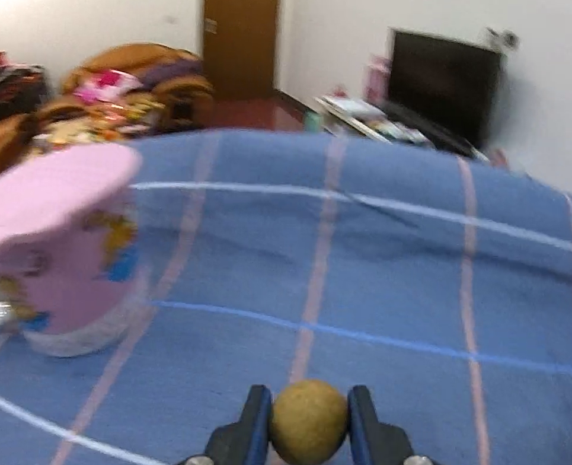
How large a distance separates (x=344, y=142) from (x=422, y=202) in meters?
0.070

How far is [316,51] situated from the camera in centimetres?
308.4

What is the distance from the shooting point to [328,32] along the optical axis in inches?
111.47

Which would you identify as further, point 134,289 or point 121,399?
point 134,289

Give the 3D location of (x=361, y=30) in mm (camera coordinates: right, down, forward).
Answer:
(514, -1511, 2336)

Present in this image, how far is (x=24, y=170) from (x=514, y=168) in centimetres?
158.9

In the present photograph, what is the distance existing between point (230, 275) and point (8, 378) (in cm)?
14.5

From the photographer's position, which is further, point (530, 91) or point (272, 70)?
point (272, 70)

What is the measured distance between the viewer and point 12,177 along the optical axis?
6.43 inches

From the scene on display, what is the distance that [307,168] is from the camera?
0.779 ft

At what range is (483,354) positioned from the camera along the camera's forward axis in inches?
6.63

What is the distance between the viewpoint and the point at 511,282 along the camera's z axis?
7.74 inches

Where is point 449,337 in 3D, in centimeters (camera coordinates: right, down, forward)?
(8.9, 5.4, 17.7)

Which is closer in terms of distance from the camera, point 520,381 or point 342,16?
point 520,381

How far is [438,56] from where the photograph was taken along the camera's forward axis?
1.443 meters

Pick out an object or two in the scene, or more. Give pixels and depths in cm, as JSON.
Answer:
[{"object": "small tan round fruit", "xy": [308, 423], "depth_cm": 9.4}, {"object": "blue checked cloth", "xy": [378, 280], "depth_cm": 20.4}, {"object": "pink cartoon mug", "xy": [64, 257], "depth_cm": 13.6}]

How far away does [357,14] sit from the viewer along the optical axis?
2.344 meters

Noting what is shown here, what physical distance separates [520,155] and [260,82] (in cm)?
335.1
